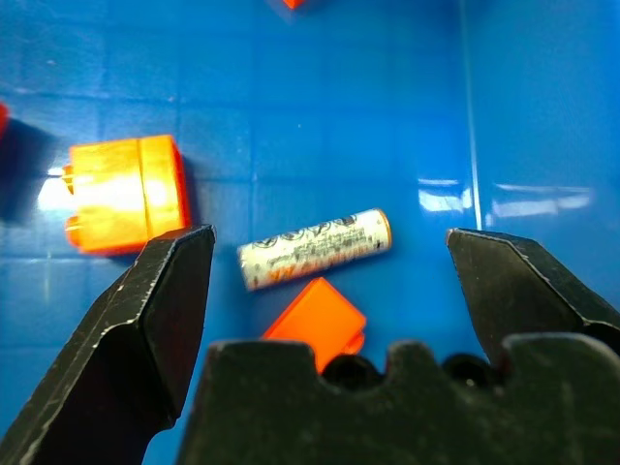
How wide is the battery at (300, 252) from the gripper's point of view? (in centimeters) The battery at (300, 252) has a width of 1.4 centimeters.
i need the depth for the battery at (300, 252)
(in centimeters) Measured from the camera, the battery at (300, 252) is 11.4 centimeters away.
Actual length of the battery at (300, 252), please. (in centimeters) Lengthwise, the battery at (300, 252) comes in at around 4.7 centimeters.
